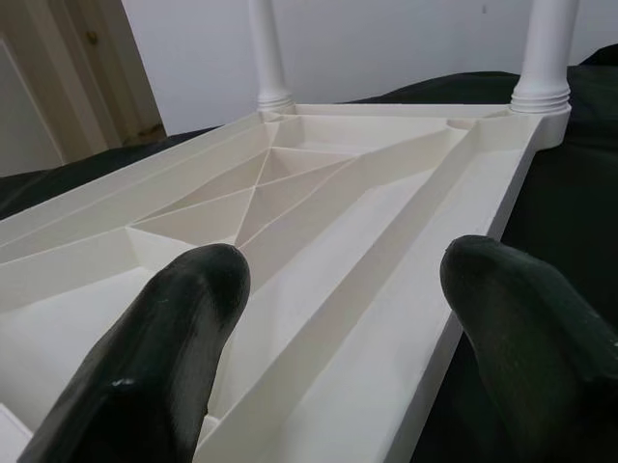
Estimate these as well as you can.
Operator: the camera and point (x=330, y=359) less than 400 millimeters apart? True or false?
Robot: True.
Operator: What distance separates point (x=227, y=318) from point (x=451, y=269) in millimeters?
Robot: That's roughly 55 millimeters.
Operator: Checking: how far is point (x=40, y=218) from my camera right now in millimeters?
Robot: Estimated at 295 millimeters.
Operator: Quick one: point (x=553, y=324) or point (x=275, y=168), which is farther out from the camera?
Robot: Point (x=275, y=168) lies farther out.
Operator: From where this photo was taken, how far away is point (x=524, y=84) in millimeters?
Robot: 384 millimeters, roughly.
Operator: How far away from the viewer does point (x=451, y=269) sit in millimeters?
Robot: 97 millimeters from the camera.
